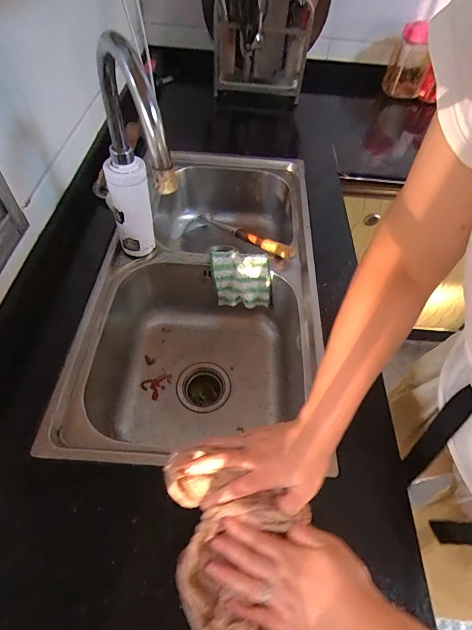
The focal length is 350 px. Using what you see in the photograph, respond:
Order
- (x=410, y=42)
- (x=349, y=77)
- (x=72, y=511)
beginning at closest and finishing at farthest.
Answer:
1. (x=72, y=511)
2. (x=410, y=42)
3. (x=349, y=77)

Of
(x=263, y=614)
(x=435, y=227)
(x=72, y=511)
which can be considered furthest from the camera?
(x=72, y=511)

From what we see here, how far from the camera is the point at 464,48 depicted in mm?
227

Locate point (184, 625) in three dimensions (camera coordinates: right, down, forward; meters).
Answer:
(-0.053, 0.318, 0.357)

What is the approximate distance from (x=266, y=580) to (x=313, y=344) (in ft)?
1.12

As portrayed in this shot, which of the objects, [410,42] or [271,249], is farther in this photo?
[410,42]

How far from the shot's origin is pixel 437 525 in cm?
47.2

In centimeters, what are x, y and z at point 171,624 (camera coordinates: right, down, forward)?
(-6.6, 31.7, 35.7)

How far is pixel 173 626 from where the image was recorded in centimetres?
35.6

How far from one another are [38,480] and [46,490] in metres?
0.02

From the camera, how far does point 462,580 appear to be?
492 millimetres

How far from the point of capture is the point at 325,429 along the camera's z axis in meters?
0.40

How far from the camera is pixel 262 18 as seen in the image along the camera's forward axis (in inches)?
34.63

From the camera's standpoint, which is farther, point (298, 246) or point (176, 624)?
point (298, 246)

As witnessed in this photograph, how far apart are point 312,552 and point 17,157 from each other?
978mm

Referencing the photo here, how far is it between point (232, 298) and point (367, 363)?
1.279 ft

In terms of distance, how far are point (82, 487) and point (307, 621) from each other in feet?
0.93

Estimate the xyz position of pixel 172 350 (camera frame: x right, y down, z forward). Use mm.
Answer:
(-141, 79, 776)

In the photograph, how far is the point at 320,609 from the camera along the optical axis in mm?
328

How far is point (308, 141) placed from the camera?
1.23 metres

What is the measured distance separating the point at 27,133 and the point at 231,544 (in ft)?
2.81

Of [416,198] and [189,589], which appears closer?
[416,198]

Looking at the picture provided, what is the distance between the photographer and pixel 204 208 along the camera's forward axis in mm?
926
